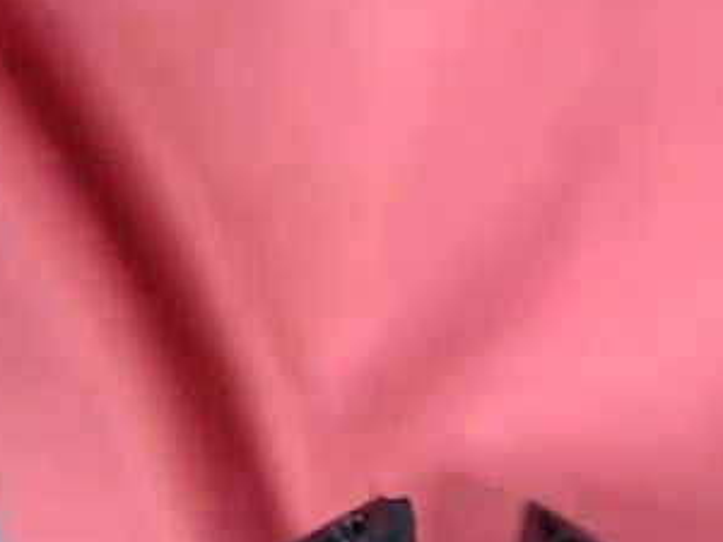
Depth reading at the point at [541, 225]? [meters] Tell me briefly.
Somewhere near 0.126 m.
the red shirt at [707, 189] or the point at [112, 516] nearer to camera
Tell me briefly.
The red shirt at [707, 189].
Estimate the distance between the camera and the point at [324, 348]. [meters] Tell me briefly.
About 0.135 m from the camera.
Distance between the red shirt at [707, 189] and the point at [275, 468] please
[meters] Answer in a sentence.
That's roughly 0.064 m.
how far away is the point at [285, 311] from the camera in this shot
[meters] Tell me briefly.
About 0.134 m from the camera.
